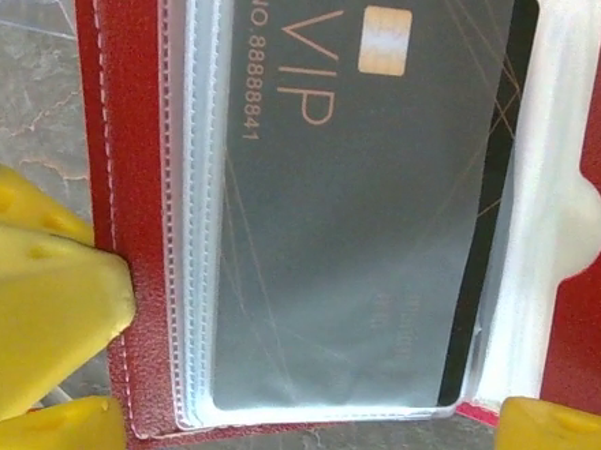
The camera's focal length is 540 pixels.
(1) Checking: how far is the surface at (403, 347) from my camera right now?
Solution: 107mm
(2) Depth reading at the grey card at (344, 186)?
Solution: 95mm
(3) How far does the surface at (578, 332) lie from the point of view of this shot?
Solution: 104mm
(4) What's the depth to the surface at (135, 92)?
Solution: 90mm
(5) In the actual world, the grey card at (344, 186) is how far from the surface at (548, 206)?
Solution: 41mm
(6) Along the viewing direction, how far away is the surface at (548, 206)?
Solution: 103mm
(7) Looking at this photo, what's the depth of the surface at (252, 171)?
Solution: 92mm
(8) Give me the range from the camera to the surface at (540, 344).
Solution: 110mm
